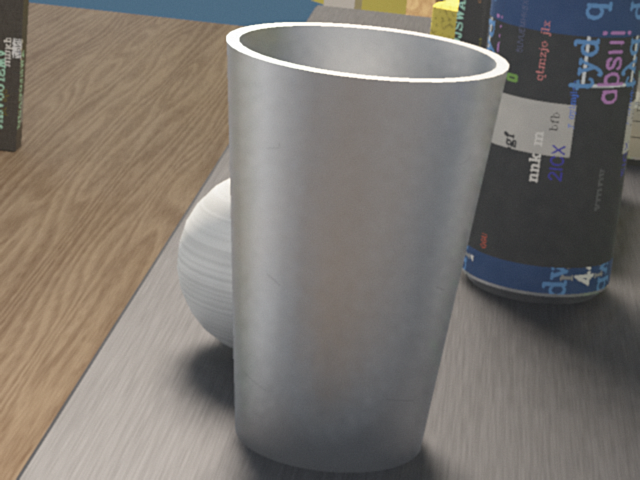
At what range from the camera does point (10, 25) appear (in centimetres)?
374.6

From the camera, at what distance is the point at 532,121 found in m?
0.649

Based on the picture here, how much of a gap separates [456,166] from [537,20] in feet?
0.546

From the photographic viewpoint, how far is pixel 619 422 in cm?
56.5

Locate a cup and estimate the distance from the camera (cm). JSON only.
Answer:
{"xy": [349, 231], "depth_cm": 48.4}

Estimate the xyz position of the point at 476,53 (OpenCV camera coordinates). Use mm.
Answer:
(42, -50, 521)

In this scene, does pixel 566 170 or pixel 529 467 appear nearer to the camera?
pixel 529 467

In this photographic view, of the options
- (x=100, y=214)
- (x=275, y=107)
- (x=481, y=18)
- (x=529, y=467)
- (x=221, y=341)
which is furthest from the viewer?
(x=100, y=214)

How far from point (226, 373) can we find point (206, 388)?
0.015m

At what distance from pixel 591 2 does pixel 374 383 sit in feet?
0.629

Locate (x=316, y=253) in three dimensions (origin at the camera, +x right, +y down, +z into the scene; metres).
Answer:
(-0.001, 0.003, 0.488)

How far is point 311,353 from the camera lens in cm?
49.8

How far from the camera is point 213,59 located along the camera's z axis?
4.911 metres

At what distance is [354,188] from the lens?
48.0 cm

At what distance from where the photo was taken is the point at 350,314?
49.3cm

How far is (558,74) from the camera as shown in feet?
2.108

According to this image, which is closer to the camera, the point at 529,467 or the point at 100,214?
the point at 529,467

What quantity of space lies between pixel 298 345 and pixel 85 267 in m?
2.676
